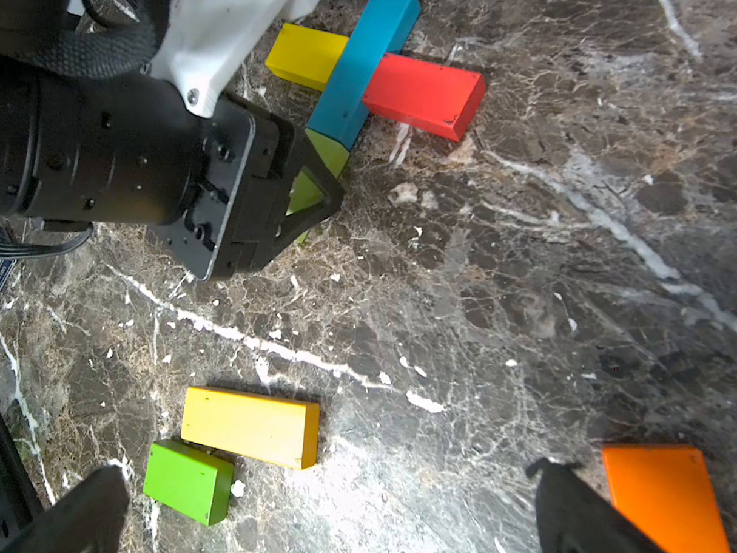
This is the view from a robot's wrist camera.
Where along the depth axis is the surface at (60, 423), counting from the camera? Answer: 0.322 metres
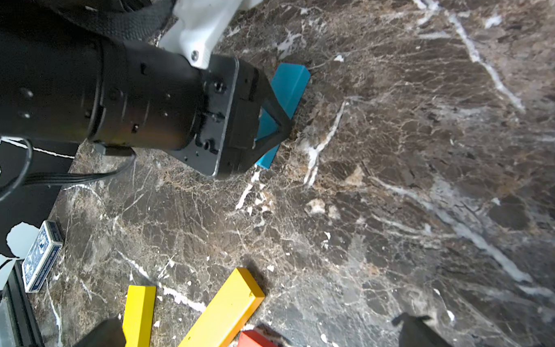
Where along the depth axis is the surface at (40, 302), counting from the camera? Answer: 0.411 metres
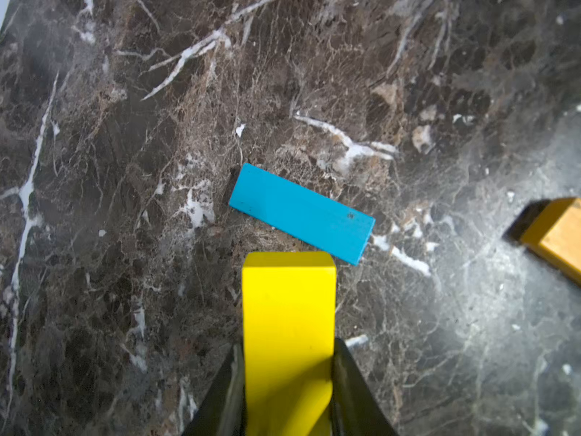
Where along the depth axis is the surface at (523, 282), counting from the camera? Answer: 0.147 metres
